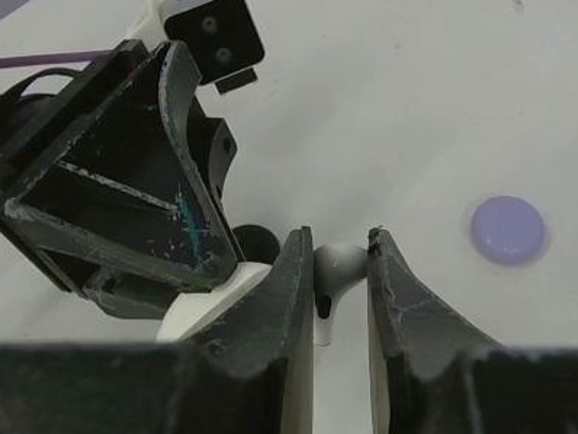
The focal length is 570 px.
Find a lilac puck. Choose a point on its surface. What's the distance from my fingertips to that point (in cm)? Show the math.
Where the fingertips would meet: at (344, 240), depth ~ 14.9 cm
Lilac puck: at (507, 228), depth ~ 38.0 cm
Ahead = object depth - fingertip depth = 38.0 - 14.9 = 23.1 cm
Right of the fingertips ~ 10.7 cm
Down from the fingertips ~ 1.8 cm
Distance = sqrt(ahead**2 + right**2 + down**2) = sqrt(23.1**2 + 10.7**2 + 1.8**2) = 25.5 cm
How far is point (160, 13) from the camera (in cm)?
26.9
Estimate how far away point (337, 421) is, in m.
0.34
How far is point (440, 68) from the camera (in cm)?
49.6
